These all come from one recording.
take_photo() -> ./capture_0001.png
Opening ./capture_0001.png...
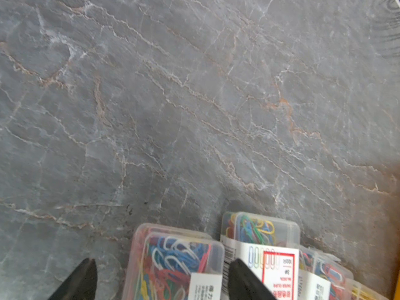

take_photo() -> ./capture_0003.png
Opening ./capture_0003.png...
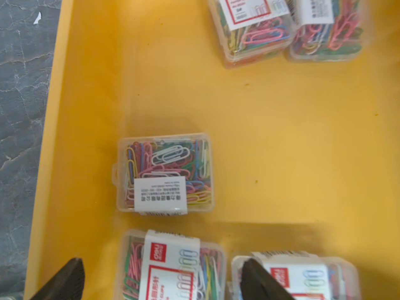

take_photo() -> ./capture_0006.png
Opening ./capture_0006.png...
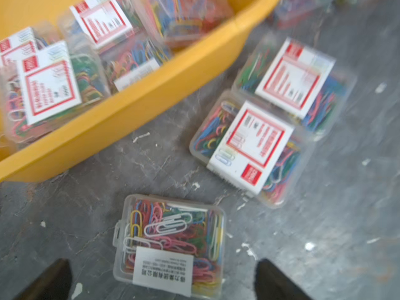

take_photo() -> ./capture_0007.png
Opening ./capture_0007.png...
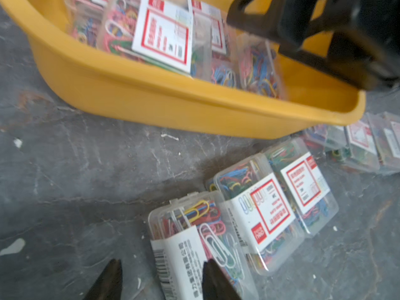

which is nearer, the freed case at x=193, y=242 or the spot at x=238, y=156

freed case at x=193, y=242

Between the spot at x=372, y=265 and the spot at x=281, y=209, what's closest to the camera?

spot at x=281, y=209

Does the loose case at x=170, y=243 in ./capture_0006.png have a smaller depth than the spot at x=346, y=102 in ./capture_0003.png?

Yes.

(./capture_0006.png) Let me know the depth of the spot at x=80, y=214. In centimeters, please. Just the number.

15.4

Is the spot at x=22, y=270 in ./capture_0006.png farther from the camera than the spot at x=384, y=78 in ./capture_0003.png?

No.

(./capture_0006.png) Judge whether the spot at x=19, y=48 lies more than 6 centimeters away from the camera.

Yes.

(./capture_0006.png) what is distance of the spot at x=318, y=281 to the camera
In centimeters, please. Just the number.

15.6

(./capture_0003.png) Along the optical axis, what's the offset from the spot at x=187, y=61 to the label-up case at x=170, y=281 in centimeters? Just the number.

-5.1

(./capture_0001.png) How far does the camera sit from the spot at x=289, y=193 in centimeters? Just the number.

19.8

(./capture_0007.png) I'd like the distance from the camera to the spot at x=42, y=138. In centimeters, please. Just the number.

11.7

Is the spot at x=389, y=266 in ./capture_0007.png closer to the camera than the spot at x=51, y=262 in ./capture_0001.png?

No.

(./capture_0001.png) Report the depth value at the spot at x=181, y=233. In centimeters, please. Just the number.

14.0

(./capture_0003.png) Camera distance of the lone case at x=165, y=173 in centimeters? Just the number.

14.6

